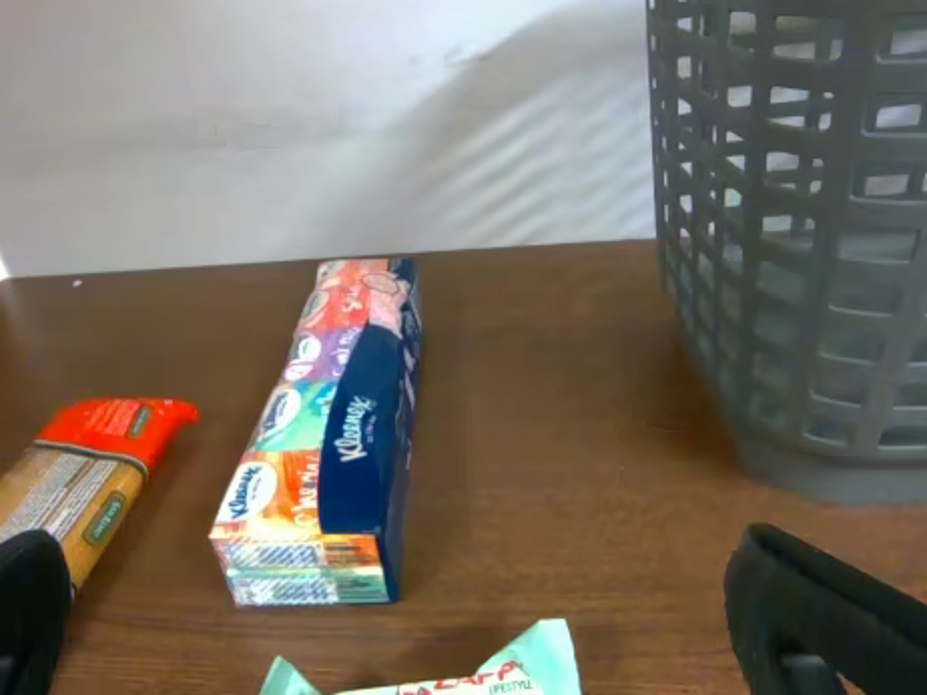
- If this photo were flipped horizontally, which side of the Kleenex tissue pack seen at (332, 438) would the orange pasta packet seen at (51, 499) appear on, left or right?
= right
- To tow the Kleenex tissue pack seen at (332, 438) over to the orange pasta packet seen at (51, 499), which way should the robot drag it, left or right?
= left
